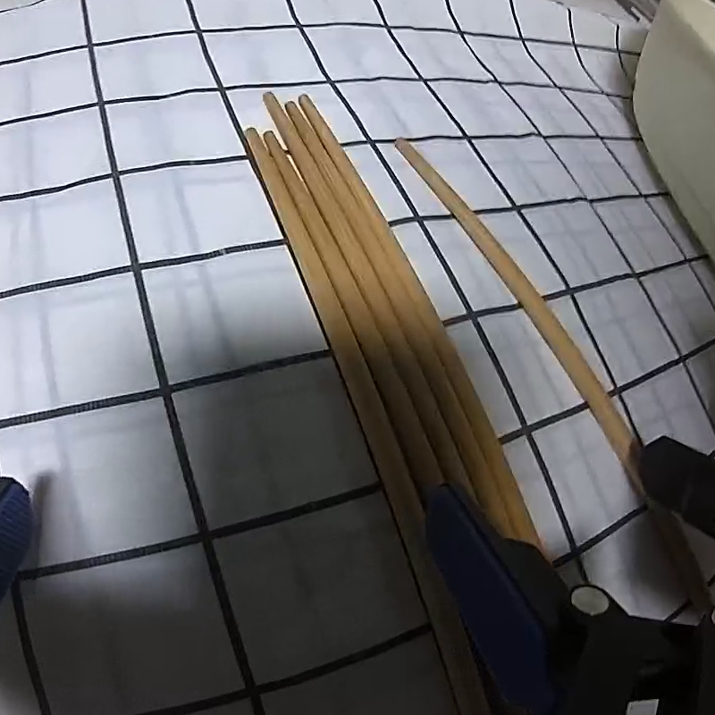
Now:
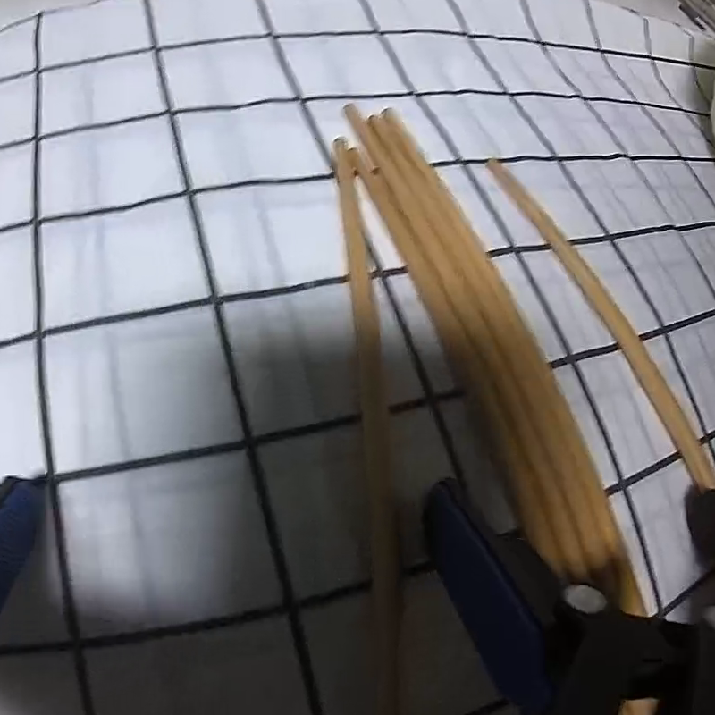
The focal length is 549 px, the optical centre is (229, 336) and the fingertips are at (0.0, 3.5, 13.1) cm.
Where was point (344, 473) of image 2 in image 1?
[252, 415]
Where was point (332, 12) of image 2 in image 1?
[256, 7]
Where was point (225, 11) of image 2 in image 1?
[156, 9]
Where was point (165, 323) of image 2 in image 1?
[91, 288]
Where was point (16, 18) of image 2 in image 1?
out of view
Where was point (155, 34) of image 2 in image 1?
[89, 31]
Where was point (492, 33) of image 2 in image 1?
[411, 24]
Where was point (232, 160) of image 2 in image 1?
[157, 144]
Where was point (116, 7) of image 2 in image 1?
[55, 7]
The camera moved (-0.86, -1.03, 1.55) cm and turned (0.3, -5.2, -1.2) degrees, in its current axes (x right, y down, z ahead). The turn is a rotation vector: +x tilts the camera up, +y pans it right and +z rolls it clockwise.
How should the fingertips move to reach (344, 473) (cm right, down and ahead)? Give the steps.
In image 1: (252, 415)
Lens distortion: too large to triangulate
Depth ≈ 12.1 cm
Right of the camera = (x − centre x) × depth / focal length = (344 − 229) × 12.1 / 549 = 2.5 cm
Down from the camera = (y − centre y) × depth / focal length = (473 − 336) × 12.1 / 549 = 3.0 cm
Offset = (right, down, depth) − fingertips = (2.5, 3.0, 12.1) − (0.0, 3.5, 13.1) = (2.5, -0.5, -1.0) cm
If I closed now, would that point be between the fingertips? maybe
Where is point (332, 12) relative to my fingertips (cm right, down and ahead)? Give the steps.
In image 1: (256, 7)
Lens distortion: too large to triangulate
Depth ≈ 20.3 cm
Right of the camera ≈ 4.4 cm
Down from the camera ≈ -13.9 cm
Offset = (right, down, depth) − fingertips = (4.4, -13.9, 20.3) − (0.0, 3.5, 13.1) = (4.4, -17.4, 7.2) cm
If I closed now, would that point be between the fingertips? no
